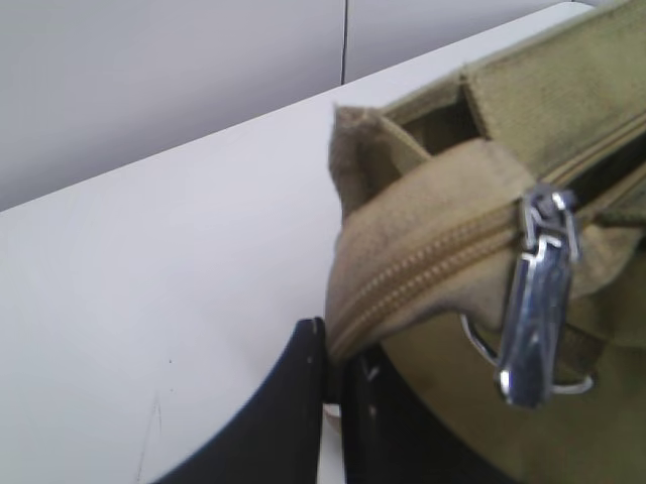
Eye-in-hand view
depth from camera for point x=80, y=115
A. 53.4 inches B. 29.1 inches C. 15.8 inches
C
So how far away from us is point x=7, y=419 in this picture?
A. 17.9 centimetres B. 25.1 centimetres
B
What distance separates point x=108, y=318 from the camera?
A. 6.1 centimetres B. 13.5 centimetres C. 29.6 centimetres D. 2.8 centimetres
C
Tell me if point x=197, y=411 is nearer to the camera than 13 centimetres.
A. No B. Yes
A
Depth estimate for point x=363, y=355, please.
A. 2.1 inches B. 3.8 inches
B
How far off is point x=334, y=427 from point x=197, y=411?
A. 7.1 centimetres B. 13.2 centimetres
A
